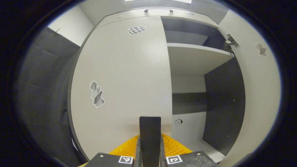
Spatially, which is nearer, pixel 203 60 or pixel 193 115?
pixel 203 60

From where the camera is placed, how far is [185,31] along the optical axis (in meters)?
0.30

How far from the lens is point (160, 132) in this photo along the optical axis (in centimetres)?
10.7

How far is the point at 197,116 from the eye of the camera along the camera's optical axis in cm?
38.2

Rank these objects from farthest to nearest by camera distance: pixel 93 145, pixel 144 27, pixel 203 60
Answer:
pixel 203 60
pixel 144 27
pixel 93 145

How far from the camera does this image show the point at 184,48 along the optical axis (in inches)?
7.66

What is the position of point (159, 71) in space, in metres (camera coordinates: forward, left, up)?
(0.166, -0.021, 0.026)

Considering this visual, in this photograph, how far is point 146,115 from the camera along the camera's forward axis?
0.488 feet

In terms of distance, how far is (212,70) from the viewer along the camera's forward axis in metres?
0.34

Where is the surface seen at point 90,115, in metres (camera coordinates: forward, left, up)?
(0.156, 0.131, -0.077)

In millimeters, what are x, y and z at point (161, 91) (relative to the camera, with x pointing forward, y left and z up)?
(157, -23, -17)

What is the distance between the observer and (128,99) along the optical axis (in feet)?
0.52

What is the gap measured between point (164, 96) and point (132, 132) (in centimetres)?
10.2

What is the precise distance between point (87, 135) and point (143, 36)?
318mm

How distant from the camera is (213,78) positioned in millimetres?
331

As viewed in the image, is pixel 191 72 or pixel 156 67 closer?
pixel 156 67

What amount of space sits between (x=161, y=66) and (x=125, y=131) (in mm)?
163

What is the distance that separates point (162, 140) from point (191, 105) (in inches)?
14.11

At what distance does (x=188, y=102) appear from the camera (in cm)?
39.8

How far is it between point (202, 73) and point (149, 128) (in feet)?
1.37

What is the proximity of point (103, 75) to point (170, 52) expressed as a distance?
17.8 cm

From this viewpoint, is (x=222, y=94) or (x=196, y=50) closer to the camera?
(x=196, y=50)

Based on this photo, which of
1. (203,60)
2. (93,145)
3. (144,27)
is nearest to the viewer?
(93,145)
